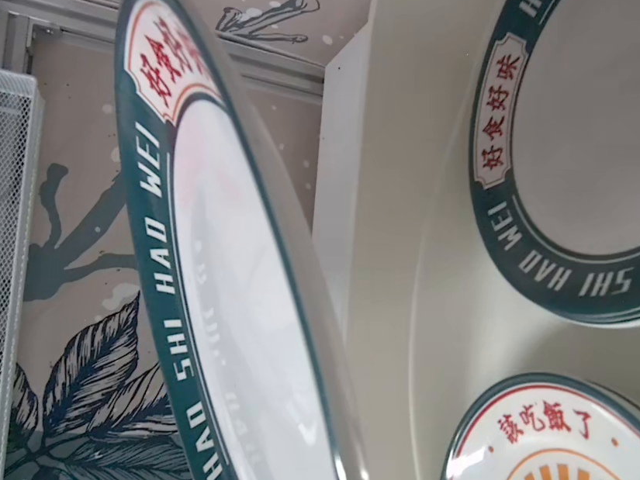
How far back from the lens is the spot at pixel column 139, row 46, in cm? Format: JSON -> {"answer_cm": 15.5}
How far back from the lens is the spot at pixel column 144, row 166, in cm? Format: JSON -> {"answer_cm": 19.2}
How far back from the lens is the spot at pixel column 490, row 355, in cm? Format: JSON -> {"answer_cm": 30.4}
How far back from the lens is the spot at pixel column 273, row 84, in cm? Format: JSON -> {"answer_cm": 72.7}
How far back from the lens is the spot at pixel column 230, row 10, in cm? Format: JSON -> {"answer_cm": 63.1}
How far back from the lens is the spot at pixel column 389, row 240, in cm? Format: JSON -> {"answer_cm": 31.2}
